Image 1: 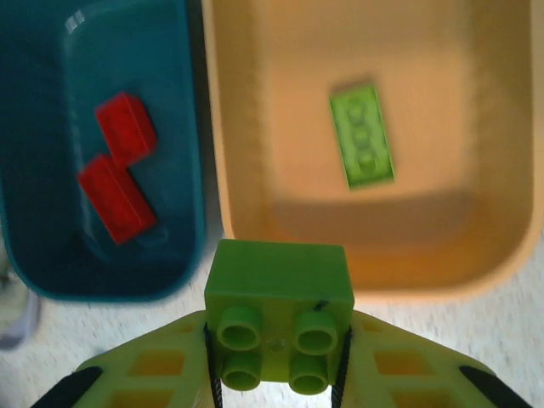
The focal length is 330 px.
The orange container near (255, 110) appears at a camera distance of 23.7 centimetres.
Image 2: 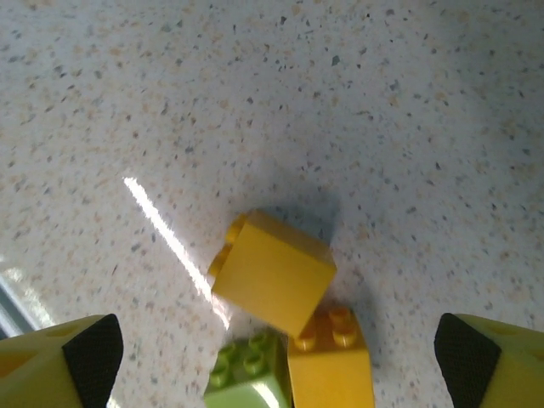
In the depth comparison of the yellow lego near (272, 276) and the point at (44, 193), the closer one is the yellow lego near (272, 276).
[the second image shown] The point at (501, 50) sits 13.6 centimetres from the camera.
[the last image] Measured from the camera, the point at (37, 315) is 16.8 centimetres away.
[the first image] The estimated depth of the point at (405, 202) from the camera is 22.7 centimetres.
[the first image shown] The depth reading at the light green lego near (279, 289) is 7.3 centimetres.
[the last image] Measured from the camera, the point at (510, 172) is 14.3 centimetres away.
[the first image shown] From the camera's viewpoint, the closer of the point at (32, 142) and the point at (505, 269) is the point at (505, 269).
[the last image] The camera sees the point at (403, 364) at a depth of 15.9 centimetres.
